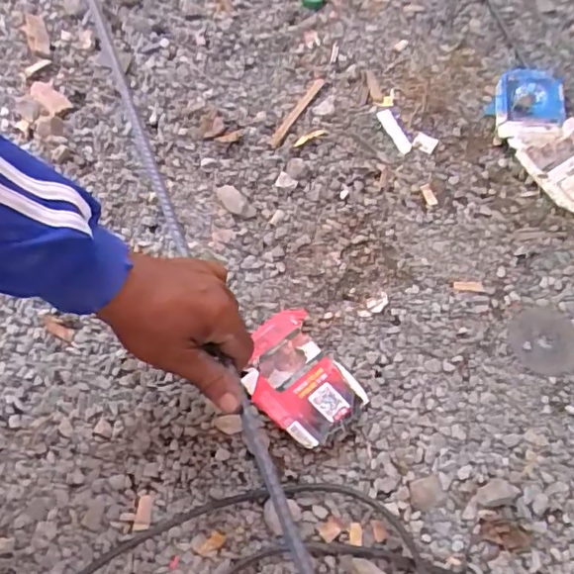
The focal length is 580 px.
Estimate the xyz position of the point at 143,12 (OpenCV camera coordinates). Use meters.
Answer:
(-0.168, -0.321, 0.681)

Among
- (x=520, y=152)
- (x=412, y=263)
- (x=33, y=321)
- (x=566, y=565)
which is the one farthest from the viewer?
(x=520, y=152)

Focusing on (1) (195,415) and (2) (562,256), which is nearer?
(1) (195,415)

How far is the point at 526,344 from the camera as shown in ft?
1.750

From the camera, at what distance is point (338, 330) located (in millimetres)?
534

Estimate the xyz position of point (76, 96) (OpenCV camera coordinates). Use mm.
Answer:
(-227, -205, 628)

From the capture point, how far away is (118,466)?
0.466 metres

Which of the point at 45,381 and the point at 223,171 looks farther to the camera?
the point at 223,171

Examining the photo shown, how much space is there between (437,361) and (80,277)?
321mm

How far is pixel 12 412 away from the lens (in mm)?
479

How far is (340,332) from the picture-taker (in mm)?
533

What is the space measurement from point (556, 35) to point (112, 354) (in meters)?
0.647

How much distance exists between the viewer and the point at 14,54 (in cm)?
63.3

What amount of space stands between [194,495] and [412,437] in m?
0.185

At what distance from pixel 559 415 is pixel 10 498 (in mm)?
459

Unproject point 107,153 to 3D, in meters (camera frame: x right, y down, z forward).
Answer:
(-0.184, -0.136, 0.596)

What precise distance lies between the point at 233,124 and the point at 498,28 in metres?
0.367

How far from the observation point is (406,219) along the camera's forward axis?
594 millimetres

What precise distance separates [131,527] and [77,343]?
15.9 centimetres

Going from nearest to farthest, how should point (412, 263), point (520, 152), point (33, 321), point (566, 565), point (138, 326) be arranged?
point (138, 326) < point (566, 565) < point (33, 321) < point (412, 263) < point (520, 152)

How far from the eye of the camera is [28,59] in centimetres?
63.5

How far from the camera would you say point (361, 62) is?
2.259 ft

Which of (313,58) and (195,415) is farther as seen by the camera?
(313,58)
